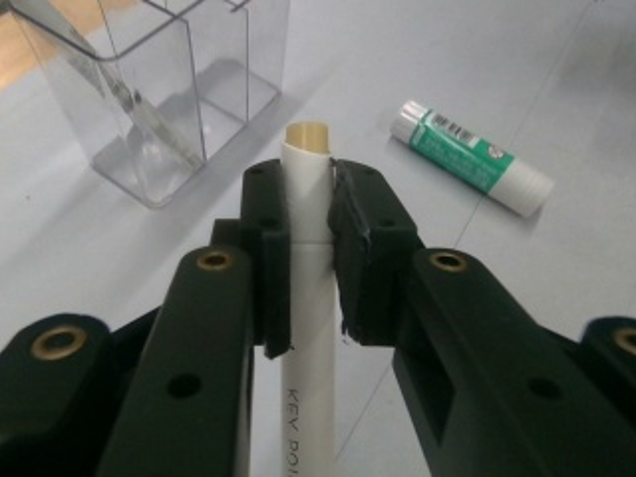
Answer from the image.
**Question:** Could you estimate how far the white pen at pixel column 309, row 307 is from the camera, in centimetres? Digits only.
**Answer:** 11.0

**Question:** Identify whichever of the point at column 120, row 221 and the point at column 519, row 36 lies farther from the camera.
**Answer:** point at column 519, row 36

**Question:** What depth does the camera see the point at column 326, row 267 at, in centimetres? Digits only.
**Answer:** 11.1

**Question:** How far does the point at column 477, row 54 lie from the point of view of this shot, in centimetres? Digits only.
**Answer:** 34.2

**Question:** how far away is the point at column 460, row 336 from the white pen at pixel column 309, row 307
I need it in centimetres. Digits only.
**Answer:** 5.3

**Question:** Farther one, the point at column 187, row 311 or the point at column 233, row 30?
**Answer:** point at column 233, row 30

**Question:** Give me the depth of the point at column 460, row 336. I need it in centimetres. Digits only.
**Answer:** 6.3

